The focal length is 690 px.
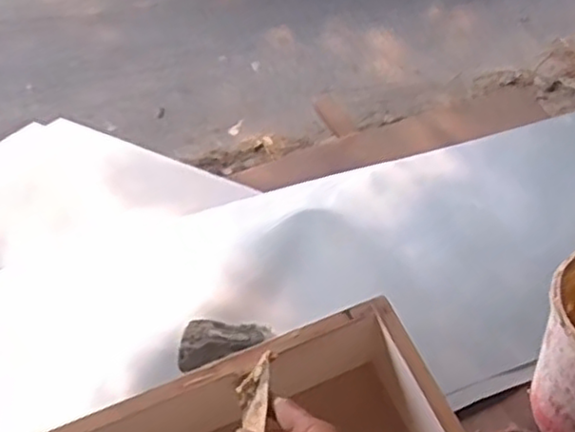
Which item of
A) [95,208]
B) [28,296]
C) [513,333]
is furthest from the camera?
[95,208]

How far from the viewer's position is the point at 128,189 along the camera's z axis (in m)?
1.133

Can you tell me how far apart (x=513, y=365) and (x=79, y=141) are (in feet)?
2.657

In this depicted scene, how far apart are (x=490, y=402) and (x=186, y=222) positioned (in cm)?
50.4

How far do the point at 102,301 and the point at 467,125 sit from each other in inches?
26.47

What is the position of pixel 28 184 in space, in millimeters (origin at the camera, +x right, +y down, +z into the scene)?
(-387, -48, 1121)

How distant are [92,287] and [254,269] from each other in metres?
0.209

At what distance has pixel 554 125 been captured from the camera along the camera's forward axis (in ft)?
3.746

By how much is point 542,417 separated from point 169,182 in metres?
0.678

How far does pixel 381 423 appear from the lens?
694 mm

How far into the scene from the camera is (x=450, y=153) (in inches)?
45.06

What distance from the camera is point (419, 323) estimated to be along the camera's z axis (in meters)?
0.925

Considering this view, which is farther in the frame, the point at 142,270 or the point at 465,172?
the point at 465,172

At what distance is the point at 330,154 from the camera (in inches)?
45.77

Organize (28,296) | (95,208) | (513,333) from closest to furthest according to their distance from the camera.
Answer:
(513,333)
(28,296)
(95,208)

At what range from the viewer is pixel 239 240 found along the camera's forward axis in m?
0.979

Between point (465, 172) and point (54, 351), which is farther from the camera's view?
point (465, 172)

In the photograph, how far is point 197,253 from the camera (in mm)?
981

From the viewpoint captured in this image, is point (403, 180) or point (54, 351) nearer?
point (54, 351)

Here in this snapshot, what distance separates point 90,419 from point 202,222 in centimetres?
44.2

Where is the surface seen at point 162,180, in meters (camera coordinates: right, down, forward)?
(-0.194, -0.057, 1.147)

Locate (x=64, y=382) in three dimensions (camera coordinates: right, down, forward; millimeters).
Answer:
(-252, 192, 844)

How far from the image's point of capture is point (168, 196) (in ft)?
3.688
